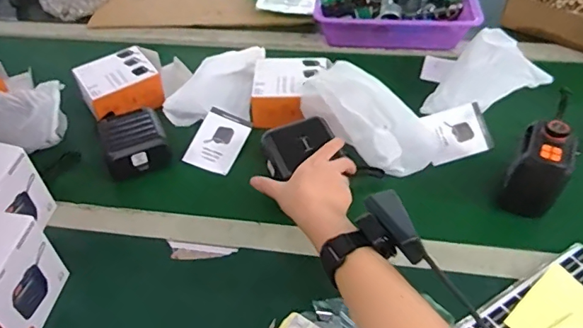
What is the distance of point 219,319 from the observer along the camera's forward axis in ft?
1.64

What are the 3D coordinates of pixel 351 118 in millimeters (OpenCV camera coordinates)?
(78, -59, 620)

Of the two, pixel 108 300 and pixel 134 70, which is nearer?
pixel 108 300

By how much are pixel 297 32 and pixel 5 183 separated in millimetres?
594

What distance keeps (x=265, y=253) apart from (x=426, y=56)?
0.50 meters

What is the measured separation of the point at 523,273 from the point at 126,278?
0.45m

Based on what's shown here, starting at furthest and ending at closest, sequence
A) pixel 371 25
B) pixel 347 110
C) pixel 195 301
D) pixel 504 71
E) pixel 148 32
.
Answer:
pixel 148 32 → pixel 371 25 → pixel 504 71 → pixel 347 110 → pixel 195 301

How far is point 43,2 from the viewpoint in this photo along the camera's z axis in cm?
98.2

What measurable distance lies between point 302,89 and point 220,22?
1.122 ft

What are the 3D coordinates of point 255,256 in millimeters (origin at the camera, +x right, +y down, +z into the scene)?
(-43, 110, 555)

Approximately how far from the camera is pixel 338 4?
0.81 metres

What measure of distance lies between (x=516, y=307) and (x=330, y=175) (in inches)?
9.30

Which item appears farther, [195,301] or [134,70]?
[134,70]

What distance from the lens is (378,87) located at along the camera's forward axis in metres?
0.68

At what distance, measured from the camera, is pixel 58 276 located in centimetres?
51.5

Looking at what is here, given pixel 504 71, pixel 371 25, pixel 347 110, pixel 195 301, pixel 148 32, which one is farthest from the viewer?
pixel 148 32

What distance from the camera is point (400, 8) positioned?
2.698ft

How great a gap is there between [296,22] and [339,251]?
599mm

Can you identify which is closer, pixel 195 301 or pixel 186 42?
pixel 195 301

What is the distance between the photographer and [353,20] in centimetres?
81.5

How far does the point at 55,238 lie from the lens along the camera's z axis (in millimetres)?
568

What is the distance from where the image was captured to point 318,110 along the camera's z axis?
0.67 metres

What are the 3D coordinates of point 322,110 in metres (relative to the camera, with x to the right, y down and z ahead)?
(0.044, -0.075, 0.670)
